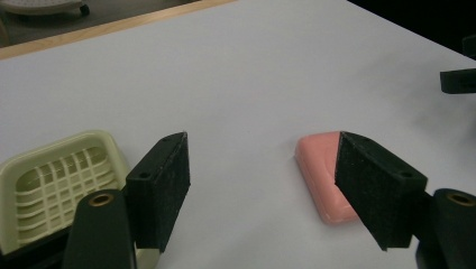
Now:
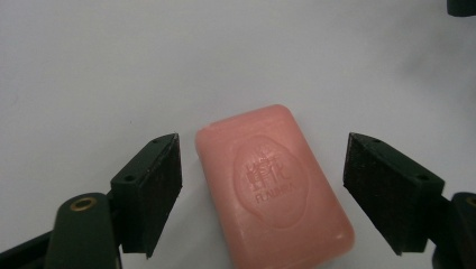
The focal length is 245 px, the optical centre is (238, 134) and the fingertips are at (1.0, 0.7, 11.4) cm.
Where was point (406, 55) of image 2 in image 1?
[416, 114]
